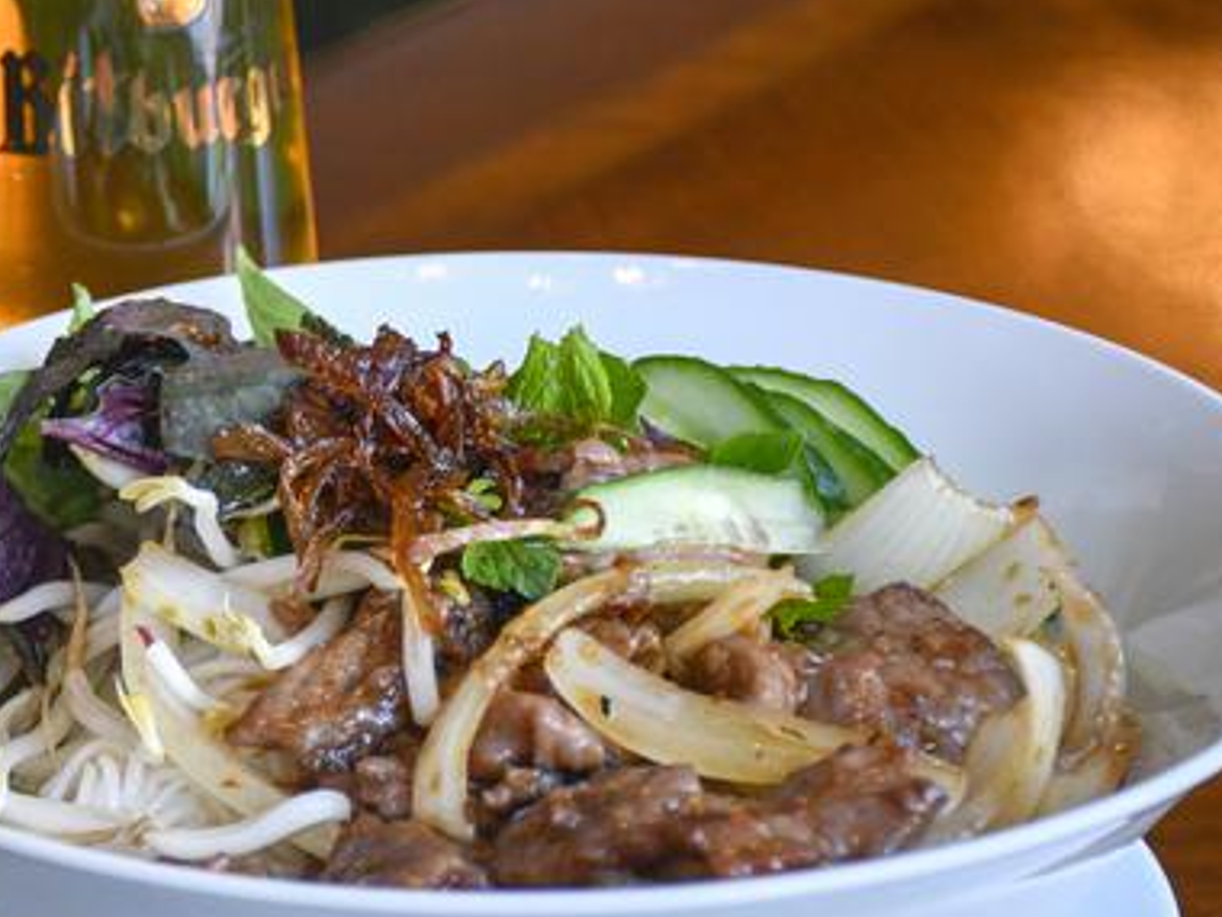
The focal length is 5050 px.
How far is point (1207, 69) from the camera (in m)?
1.157
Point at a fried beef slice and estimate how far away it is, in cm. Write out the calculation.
Pixel: (712, 825)
Edge pixels: (490, 851), (943, 796)
Apparent size = √((943 − 490)² + (851 − 796)²) = 456 px
Physical size ≈ 6.3 cm
Distance from the camera = focal length × physical size / apparent size = 5050 × 6.3 / 456 = 69.8 cm
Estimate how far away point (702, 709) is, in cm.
72.4
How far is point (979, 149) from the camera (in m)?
1.110
